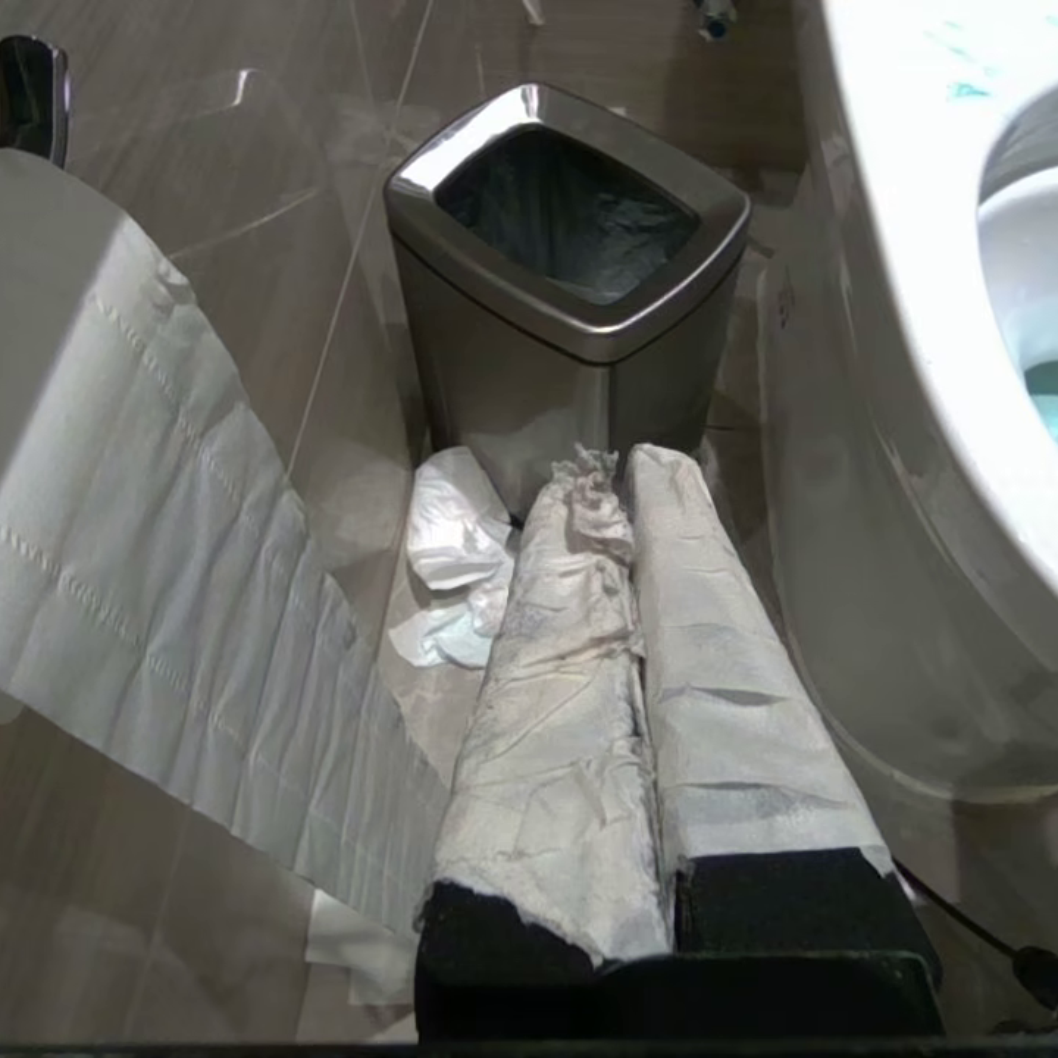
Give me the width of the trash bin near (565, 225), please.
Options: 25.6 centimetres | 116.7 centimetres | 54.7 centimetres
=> 25.6 centimetres
